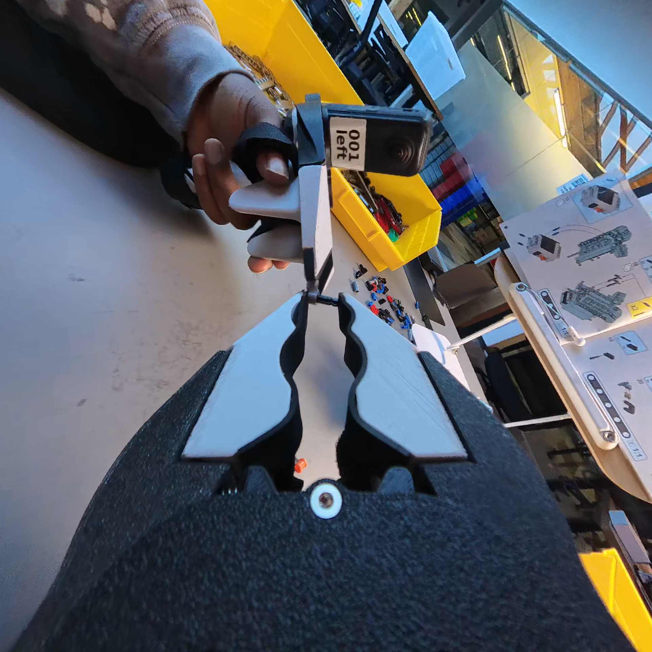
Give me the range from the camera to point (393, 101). Approximately 137.0 inches.
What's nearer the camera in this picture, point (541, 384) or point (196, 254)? Point (196, 254).
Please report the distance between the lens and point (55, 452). Approximately 4.9 inches.
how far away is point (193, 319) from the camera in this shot Approximately 7.8 inches.
